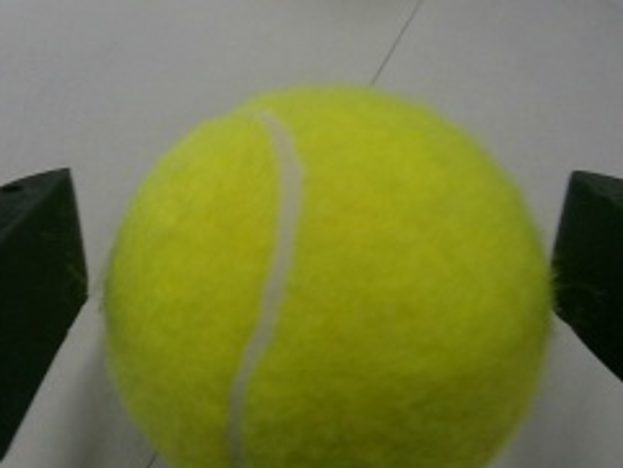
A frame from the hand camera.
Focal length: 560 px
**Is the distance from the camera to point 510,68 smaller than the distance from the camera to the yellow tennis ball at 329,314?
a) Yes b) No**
b)

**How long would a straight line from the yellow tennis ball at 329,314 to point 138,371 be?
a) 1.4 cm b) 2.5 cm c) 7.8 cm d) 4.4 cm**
b)

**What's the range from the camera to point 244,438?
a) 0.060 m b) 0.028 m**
a)

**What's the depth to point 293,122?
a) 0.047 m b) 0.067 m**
b)

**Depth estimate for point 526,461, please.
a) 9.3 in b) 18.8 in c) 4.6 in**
c)

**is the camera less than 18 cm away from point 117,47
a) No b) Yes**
b)

